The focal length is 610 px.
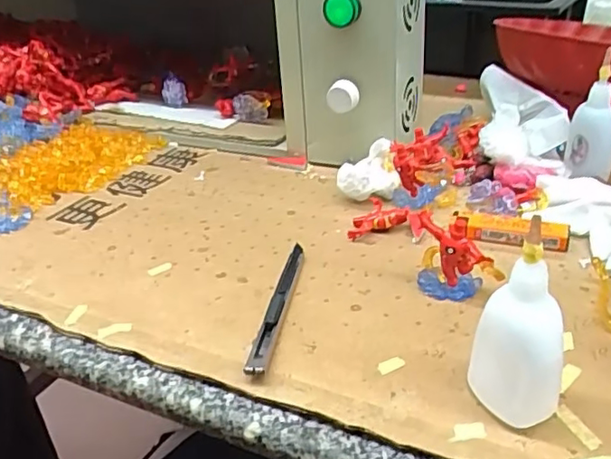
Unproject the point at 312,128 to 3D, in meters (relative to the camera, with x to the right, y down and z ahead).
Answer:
(0.006, -0.095, 0.574)

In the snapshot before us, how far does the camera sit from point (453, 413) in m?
0.298

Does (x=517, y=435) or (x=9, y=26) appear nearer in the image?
(x=517, y=435)

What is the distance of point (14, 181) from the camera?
22.49 inches

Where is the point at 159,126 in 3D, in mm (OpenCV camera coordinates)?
(-164, -115, 687)

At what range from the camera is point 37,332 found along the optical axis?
0.393 meters

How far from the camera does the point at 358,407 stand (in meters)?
0.307

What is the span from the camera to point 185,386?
1.114ft

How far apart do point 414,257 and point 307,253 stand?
2.96 inches

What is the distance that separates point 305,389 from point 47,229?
30.0 cm

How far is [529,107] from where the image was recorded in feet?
1.849

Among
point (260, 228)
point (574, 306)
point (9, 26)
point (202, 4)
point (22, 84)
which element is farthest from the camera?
point (9, 26)

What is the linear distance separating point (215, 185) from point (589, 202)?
313 millimetres

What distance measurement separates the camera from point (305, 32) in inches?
20.45

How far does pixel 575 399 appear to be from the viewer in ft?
0.978

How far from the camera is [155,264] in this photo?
0.443 m

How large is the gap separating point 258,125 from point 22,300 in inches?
12.53

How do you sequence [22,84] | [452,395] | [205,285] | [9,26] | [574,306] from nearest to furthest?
[452,395]
[574,306]
[205,285]
[22,84]
[9,26]

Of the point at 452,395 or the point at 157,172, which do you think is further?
the point at 157,172

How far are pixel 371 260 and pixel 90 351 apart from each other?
0.632 ft

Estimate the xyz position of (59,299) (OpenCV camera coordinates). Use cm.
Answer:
(-16.7, 4.8, 41.4)

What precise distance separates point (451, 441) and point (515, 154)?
27.8cm

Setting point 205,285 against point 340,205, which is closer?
point 205,285
